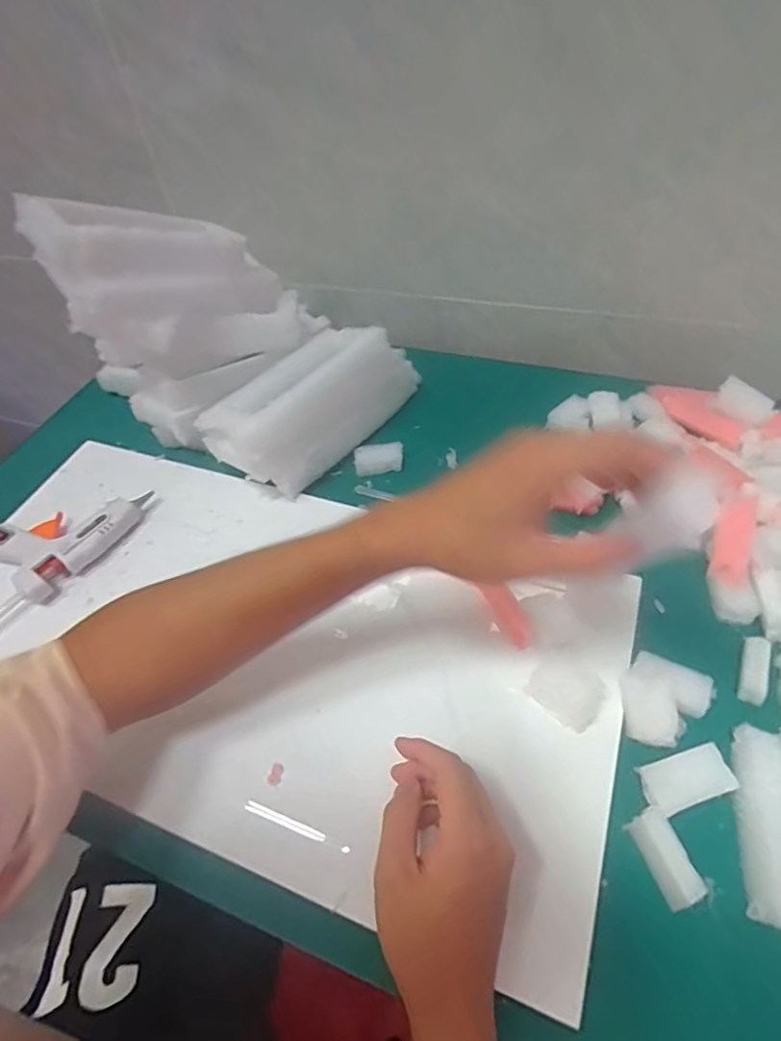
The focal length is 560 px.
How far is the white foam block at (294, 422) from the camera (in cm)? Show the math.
Opposite edges: (232, 466), (402, 350)
True size ≈ 21.2 cm
Apparent size = √((402 − 232)² + (466 − 350)²) = 206 px
Distance from the camera = focal length × true size ÷ apparent size = 560 × 21.2 ÷ 206 = 57.6 cm
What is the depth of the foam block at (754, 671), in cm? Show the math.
Opposite edges: (759, 636), (750, 704)
True size ≈ 5.0 cm
Apparent size = √((759 − 750)² + (704 − 636)²) = 69 px
Distance from the camera = focal length × true size ÷ apparent size = 560 × 5.0 ÷ 69 = 40.6 cm
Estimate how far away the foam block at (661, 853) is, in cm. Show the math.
Opposite edges: (641, 812), (693, 906)
True size ≈ 6.4 cm
Apparent size = √((693 − 641)² + (906 − 812)²) = 107 px
Distance from the camera = focal length × true size ÷ apparent size = 560 × 6.4 ÷ 107 = 33.5 cm
